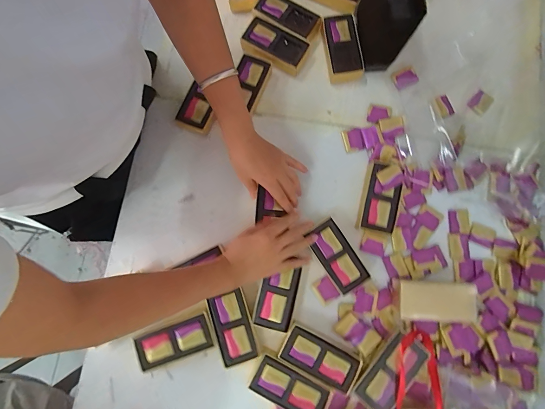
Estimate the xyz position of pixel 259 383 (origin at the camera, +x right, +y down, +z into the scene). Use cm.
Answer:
(-2.0, 26.1, 44.9)

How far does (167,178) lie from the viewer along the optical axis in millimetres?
527

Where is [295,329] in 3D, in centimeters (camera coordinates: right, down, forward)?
(3.3, 18.6, 45.8)

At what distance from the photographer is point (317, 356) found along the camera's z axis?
45.5 centimetres

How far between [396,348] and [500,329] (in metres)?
0.17

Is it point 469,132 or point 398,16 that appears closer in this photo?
point 398,16

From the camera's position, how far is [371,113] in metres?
0.53

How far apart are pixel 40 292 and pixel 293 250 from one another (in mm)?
305

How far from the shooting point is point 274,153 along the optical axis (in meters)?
0.46

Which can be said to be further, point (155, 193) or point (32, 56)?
point (155, 193)

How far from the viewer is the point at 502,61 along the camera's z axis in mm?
539

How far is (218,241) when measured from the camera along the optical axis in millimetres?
519

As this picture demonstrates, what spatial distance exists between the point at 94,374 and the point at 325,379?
347mm

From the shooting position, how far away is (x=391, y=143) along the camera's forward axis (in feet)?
1.69

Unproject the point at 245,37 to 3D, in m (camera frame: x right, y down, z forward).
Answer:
(-0.048, -0.293, 0.524)

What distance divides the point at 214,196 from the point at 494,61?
0.56 metres

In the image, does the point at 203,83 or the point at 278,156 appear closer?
the point at 203,83

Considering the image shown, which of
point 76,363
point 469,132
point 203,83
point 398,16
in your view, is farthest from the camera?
point 76,363

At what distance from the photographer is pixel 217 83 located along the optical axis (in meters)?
0.40

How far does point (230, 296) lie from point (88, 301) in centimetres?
21.1

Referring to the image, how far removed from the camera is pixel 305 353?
18.00 inches

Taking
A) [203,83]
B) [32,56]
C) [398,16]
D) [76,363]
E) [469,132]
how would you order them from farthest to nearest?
[76,363] → [469,132] → [398,16] → [203,83] → [32,56]

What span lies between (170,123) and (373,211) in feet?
1.25
